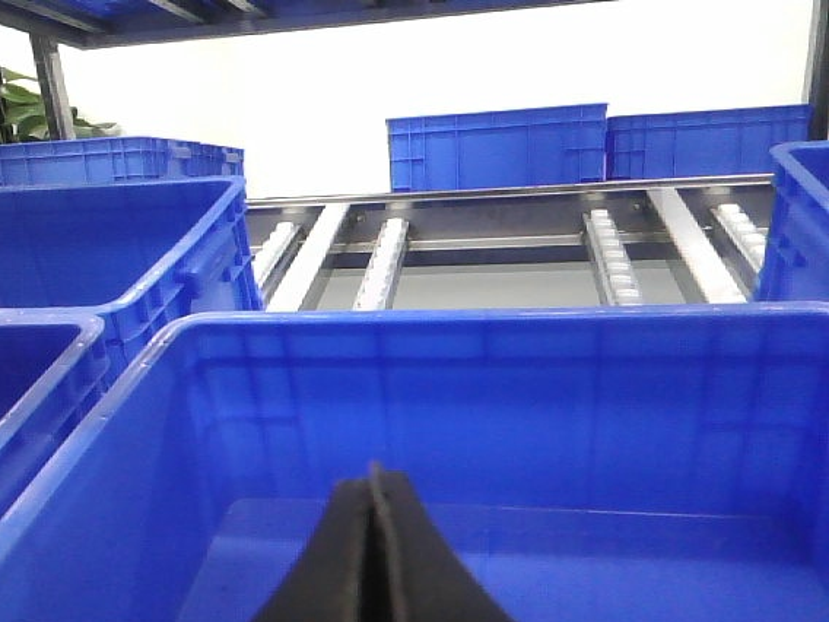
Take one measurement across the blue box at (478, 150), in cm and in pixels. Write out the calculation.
True size ~ 42.2 cm
Edge pixels: (389, 157), (603, 142)
Size in the image = sqrt((603 - 389)**2 + (157 - 142)**2) = 215 px
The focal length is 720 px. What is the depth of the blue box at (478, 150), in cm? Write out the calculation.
Distance from the camera = focal length * true size / size in the image = 720 * 42.2 / 215 = 141.3 cm
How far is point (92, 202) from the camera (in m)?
0.82
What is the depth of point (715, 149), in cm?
167.4
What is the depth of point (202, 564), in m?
0.51
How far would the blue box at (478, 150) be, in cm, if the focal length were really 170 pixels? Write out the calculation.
Distance from the camera = focal length * true size / size in the image = 170 * 42.2 / 215 = 33.4 cm
